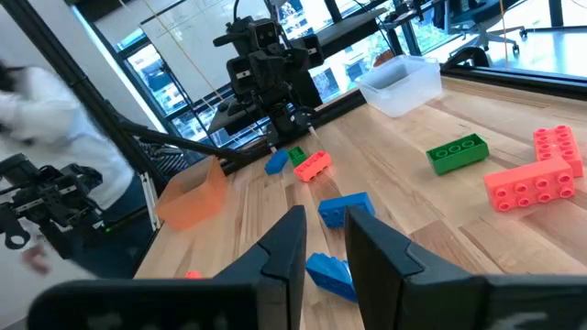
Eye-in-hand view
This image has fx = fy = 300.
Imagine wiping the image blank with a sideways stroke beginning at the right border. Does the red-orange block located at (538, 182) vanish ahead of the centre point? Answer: Yes
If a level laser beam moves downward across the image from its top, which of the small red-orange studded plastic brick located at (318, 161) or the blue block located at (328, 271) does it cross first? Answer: The small red-orange studded plastic brick
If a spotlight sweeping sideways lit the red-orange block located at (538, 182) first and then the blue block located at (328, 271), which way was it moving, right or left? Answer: Left
